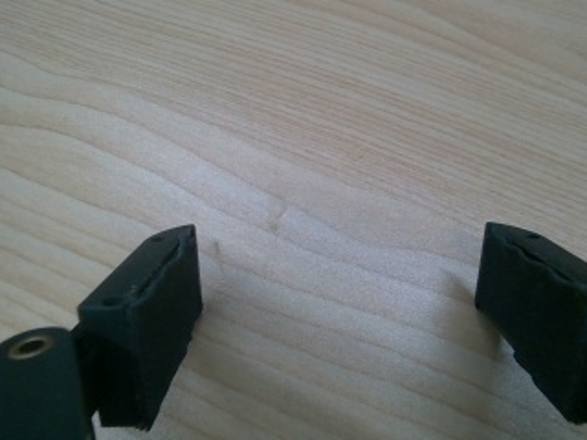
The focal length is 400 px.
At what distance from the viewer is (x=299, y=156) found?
5.10 inches

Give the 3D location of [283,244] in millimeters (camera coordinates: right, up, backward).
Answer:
(-3, -7, -115)

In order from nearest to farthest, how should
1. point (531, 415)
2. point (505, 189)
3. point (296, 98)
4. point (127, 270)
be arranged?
point (127, 270)
point (531, 415)
point (505, 189)
point (296, 98)

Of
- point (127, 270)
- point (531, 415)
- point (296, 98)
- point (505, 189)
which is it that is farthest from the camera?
point (296, 98)

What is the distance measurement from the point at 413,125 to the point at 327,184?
1.51 inches

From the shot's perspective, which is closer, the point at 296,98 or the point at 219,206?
the point at 219,206

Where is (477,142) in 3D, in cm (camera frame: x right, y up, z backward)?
(6.1, 2.6, -13.1)

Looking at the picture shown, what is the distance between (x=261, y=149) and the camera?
0.13m

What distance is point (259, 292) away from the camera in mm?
108

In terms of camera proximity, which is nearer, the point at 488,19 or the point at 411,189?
the point at 411,189

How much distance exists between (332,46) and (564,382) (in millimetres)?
135

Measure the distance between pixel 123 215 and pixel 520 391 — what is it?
117 mm

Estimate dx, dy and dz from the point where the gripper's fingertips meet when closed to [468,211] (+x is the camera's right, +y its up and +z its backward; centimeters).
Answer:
(4.1, 0.9, -0.6)

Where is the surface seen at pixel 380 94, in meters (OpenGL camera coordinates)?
(0.031, 0.045, -0.142)

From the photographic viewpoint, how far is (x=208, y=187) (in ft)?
0.41

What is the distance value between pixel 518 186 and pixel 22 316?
0.15m

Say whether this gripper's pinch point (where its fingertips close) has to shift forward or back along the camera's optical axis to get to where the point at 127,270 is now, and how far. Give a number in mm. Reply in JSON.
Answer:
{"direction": "back", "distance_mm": 41}

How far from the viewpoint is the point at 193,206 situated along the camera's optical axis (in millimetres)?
122

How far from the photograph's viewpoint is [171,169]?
0.422ft

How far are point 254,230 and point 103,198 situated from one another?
48 millimetres

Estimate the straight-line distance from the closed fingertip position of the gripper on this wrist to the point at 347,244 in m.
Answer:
0.004

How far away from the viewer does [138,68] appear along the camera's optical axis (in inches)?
6.00

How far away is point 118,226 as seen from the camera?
0.12 meters

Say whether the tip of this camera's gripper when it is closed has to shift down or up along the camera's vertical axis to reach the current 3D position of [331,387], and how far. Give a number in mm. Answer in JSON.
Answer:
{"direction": "down", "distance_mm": 34}

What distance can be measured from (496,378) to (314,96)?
10.4cm

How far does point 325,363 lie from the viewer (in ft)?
0.33
